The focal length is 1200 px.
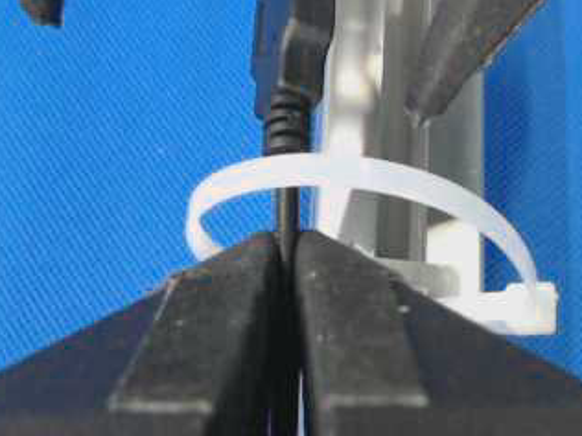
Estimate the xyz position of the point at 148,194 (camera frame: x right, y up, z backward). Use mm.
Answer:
(-28, 5, -236)

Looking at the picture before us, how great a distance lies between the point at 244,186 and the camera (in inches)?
5.90

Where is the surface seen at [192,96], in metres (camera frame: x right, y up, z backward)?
(-0.020, 0.025, -0.247)

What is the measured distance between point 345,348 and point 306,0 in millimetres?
57

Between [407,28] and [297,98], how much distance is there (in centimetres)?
9.0

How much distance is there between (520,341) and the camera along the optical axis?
8.85 inches

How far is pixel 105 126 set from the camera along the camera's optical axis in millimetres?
243

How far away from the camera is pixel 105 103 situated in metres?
0.246

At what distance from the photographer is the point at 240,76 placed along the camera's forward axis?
0.821 feet

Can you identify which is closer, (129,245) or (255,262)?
(255,262)

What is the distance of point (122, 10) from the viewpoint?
0.843 feet

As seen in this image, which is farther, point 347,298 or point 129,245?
point 129,245

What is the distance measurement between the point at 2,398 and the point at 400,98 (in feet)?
0.458

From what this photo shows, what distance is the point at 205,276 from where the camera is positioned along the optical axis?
13.2 cm

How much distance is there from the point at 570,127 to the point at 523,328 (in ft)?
0.239

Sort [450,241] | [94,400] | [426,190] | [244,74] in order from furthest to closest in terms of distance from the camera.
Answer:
[244,74]
[450,241]
[426,190]
[94,400]

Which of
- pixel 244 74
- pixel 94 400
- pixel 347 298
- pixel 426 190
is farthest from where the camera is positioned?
pixel 244 74

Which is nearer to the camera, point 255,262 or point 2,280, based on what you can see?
point 255,262

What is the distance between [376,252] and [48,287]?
0.065 meters

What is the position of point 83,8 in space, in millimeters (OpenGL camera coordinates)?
(-44, 45, -257)

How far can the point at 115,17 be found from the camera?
25.6cm

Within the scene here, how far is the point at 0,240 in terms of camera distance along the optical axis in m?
0.231
